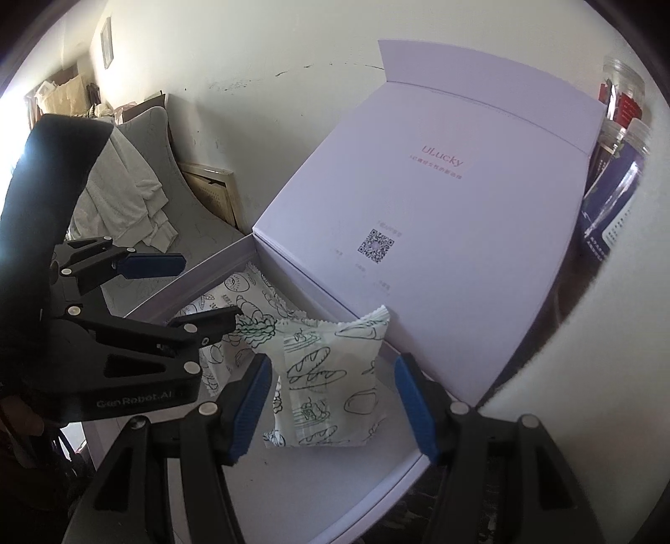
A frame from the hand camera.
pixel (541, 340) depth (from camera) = 11.4cm
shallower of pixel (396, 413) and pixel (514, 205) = Pixel (514, 205)
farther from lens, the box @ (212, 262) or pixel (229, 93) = Pixel (229, 93)
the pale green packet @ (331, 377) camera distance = 12.8cm
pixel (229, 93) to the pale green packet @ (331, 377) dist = 65.2cm
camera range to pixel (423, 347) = 14.1cm
